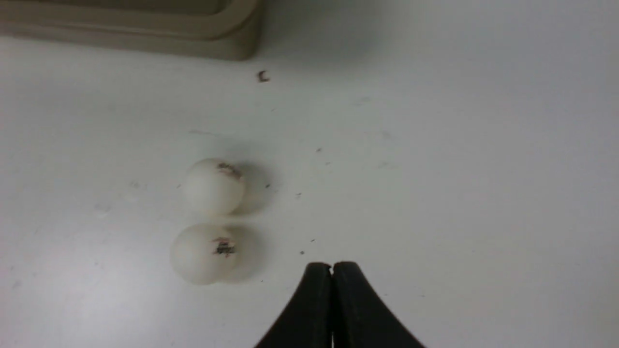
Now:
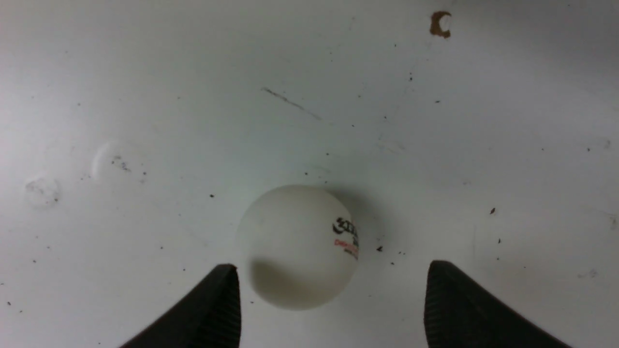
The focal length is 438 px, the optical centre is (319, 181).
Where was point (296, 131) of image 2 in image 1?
[206, 147]
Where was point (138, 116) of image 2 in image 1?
[132, 164]
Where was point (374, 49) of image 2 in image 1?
[234, 97]
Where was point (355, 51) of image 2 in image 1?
[225, 101]
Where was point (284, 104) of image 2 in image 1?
[198, 136]
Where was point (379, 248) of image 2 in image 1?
[263, 189]
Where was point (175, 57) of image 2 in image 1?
[143, 133]
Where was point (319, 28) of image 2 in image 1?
[205, 98]
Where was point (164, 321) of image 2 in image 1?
on the gripper
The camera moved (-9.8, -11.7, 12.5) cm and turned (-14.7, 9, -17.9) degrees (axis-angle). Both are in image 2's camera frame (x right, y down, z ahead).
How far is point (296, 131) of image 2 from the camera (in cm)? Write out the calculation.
Same point in image 1: (206, 147)
Lens distortion: small
Without the rotation = (206, 147) rotated by (14.7, -9, 17.9) degrees = (156, -25)
Shift in y = -25 - 131 = -156 px
Pixels from centre = -25 - 181 = -206 px
Depth = (focal length * move down - pixels from centre * move ahead) / shift = (438 * (-11.7) - (-206) * 12.5) / (-156) = (-5124.6 - (-2575)) / (-156) = -2549.6 / (-156) = 16.3 cm
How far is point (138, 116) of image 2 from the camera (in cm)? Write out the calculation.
Same point in image 1: (132, 164)
Lens distortion: small
Without the rotation = (132, 164) rotated by (14.7, -9, 17.9) degrees = (65, -36)
Shift in y = -36 - 116 = -152 px
Pixels from centre = -36 - 181 = -217 px
Depth = (focal length * move down - pixels from centre * move ahead) / shift = (438 * (-11.7) - (-217) * 12.5) / (-152) = (-5124.6 - (-2712.5)) / (-152) = -2412.1 / (-152) = 15.9 cm
